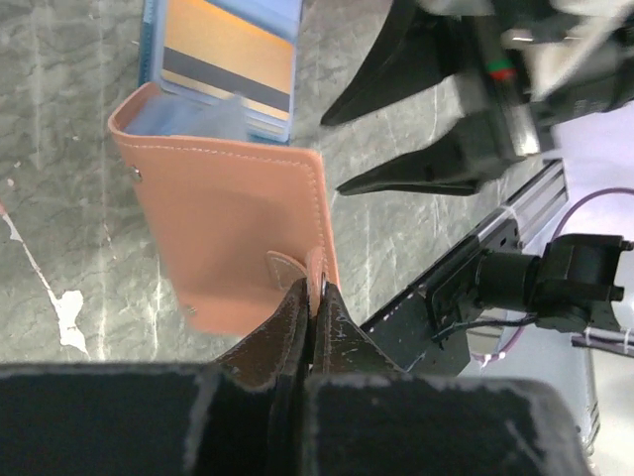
### depth from camera for the spot at (253,256)
Round it.
around 16 cm

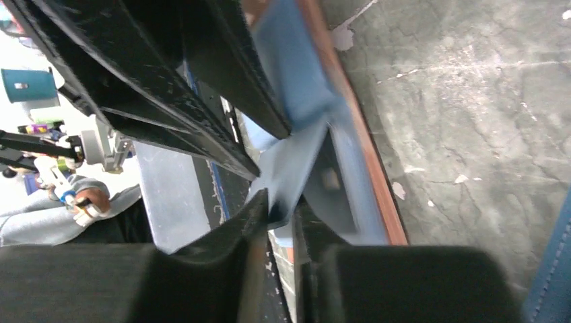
### depth from camera for the spot at (513,268)
Round it.
around 10 cm

